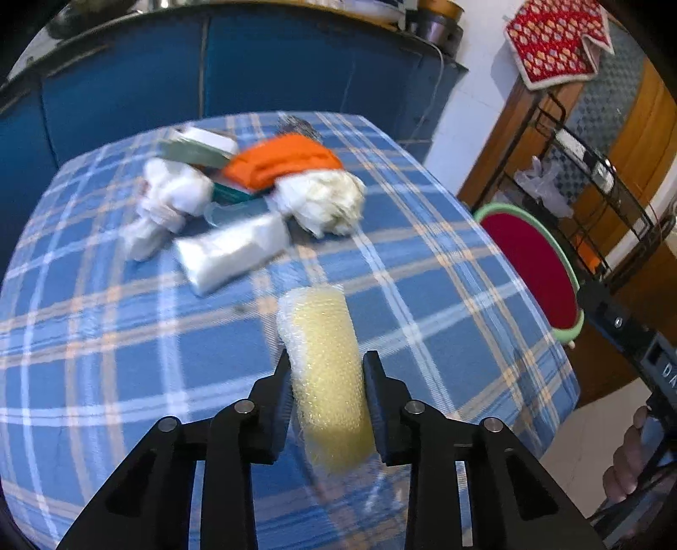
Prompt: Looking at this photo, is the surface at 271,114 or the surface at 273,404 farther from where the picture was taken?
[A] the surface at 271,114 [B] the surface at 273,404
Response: [A] the surface at 271,114

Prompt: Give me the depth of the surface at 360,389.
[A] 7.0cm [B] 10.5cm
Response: [B] 10.5cm

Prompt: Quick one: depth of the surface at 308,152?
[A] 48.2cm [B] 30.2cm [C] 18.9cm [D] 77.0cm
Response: [C] 18.9cm

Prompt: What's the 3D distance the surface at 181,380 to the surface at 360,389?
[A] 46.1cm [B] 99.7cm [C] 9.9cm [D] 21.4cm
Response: [C] 9.9cm

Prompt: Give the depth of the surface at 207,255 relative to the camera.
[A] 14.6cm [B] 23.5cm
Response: [A] 14.6cm

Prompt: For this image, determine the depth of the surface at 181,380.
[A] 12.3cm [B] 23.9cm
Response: [A] 12.3cm

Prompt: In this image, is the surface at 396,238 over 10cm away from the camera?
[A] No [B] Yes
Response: [B] Yes

